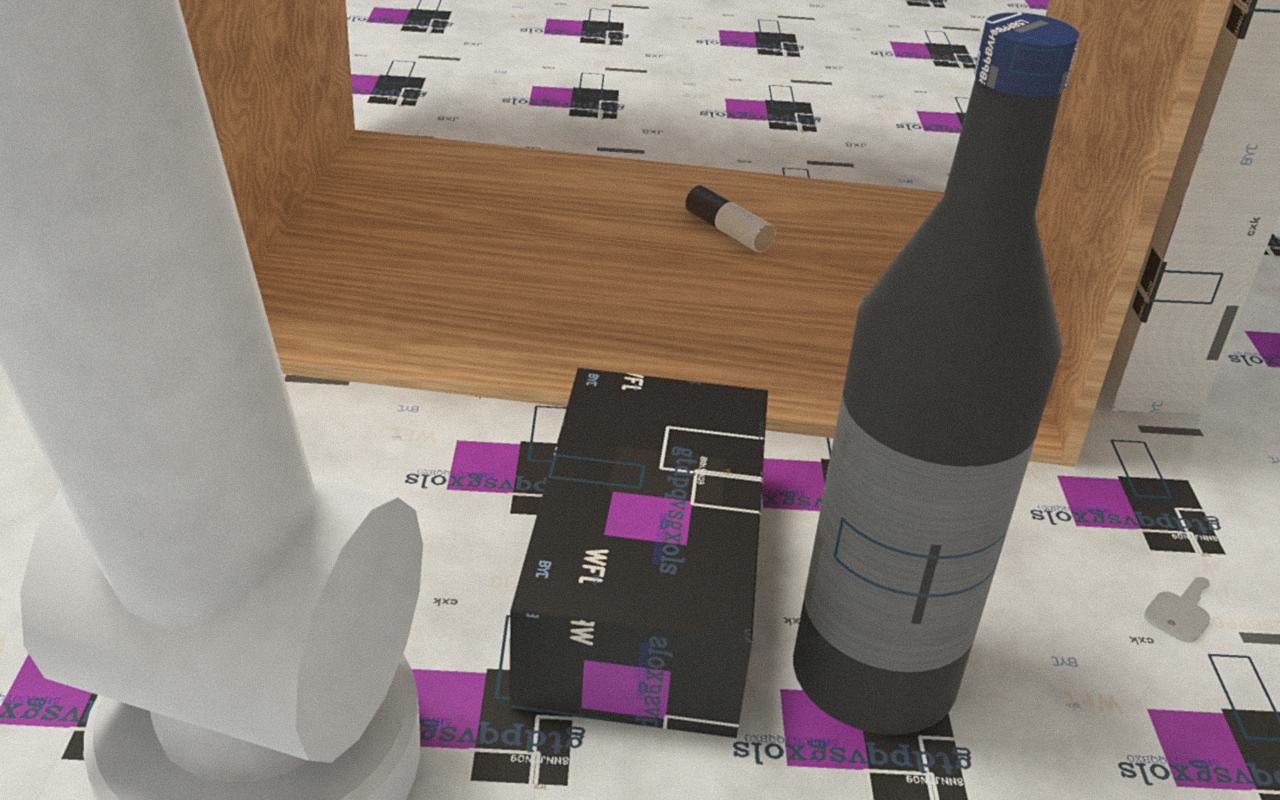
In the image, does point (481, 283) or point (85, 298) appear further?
point (481, 283)

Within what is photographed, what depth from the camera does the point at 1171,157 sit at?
2.021 feet

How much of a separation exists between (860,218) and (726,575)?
45.3 centimetres

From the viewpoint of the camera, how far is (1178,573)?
25.99 inches

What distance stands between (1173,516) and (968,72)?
62.7cm

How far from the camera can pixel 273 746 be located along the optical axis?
0.442 metres

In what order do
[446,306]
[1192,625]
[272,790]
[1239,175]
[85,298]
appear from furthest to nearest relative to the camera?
1. [446,306]
2. [1239,175]
3. [1192,625]
4. [272,790]
5. [85,298]

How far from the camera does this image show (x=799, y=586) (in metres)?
0.635

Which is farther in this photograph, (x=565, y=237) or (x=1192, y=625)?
(x=565, y=237)

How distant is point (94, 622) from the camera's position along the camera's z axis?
0.434m

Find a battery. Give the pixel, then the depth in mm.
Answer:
(730, 218), 887 mm

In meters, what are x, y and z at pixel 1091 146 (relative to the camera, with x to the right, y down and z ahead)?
(0.257, -0.144, 0.737)

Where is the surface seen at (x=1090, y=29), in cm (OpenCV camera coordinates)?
(26.8, -22.0, 77.0)

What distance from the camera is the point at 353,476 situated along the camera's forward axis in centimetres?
68.2

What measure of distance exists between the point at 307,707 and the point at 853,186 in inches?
26.15

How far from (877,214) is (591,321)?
26.1 centimetres

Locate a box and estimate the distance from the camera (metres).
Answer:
(644, 556), 0.557 metres

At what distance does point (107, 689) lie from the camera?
45.2 cm

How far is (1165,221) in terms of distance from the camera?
711 millimetres
